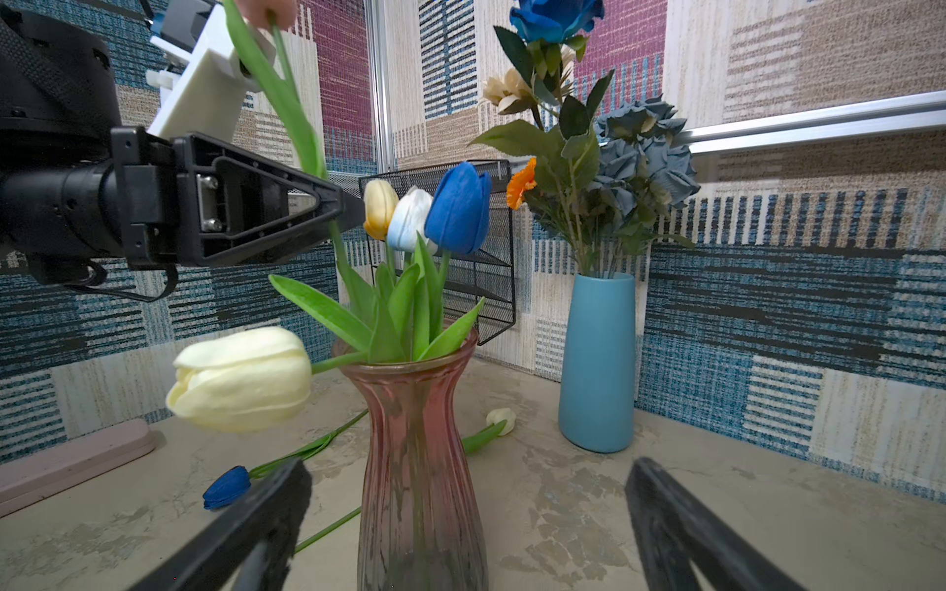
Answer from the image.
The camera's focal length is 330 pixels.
[request] After turning the printed photo 180 degrees, which side of the tall blue vase is the cream tulip @ [218, 372] on, left or right?
[reply] right
[request] Which way must the camera pan, right or left, for the cream tulip @ [218, 372] to arrive at the middle of the frame?
[reply] left
[request] Suppose the tall blue vase got nudged directly toward the yellow tulip @ [379, 191]. Would it move to the left or right in the image?
[reply] left
[request] Is the statement 'the yellow tulip @ [379, 191] is to the right of the gripper, as the camera sees it' true or false?
[reply] false
[request] Zoomed in at the bottom of this image and scrolling up, which of the yellow tulip @ [379, 191] or the tall blue vase comes into view first?
[reply] the tall blue vase
